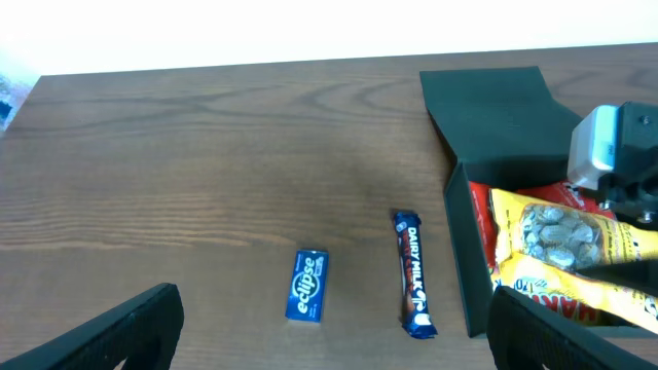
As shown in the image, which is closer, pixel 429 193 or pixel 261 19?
pixel 429 193

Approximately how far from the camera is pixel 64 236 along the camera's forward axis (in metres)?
0.46

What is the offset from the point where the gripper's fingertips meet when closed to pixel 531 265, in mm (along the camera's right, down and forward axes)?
(199, 46, 234)

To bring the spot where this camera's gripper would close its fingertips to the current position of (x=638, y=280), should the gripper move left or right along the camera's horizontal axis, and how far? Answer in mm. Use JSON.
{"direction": "right", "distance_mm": 186}

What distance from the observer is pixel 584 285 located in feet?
1.04

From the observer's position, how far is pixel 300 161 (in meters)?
0.50

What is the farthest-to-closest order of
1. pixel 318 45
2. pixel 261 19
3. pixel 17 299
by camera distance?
pixel 318 45, pixel 261 19, pixel 17 299

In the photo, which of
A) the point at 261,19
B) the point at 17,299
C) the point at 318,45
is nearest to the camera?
the point at 17,299

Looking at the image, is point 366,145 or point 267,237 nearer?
point 267,237

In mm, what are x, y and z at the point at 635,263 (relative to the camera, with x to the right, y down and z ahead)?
(186, 48, 203)

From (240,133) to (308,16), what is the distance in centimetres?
22.6

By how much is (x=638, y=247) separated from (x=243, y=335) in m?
0.41

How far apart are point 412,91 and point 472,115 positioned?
11.1 centimetres

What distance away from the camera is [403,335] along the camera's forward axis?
1.214 feet

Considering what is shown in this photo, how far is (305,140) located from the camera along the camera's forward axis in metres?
0.52

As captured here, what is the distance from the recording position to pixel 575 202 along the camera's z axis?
1.233 feet

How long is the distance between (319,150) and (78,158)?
15.23 inches

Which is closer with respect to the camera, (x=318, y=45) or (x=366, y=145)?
(x=366, y=145)

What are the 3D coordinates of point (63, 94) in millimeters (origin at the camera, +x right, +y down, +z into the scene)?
(-495, -168, 609)

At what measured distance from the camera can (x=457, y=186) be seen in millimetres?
402

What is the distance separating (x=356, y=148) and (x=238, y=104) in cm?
22.1

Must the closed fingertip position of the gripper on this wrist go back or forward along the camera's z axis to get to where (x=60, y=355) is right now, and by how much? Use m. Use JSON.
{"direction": "back", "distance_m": 0.038}

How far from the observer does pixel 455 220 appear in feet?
1.34

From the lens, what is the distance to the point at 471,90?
21.36 inches

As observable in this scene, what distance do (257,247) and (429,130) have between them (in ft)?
1.00

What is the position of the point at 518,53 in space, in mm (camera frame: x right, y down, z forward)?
(329, -231, 583)

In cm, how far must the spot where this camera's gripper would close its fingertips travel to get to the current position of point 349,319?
31.2
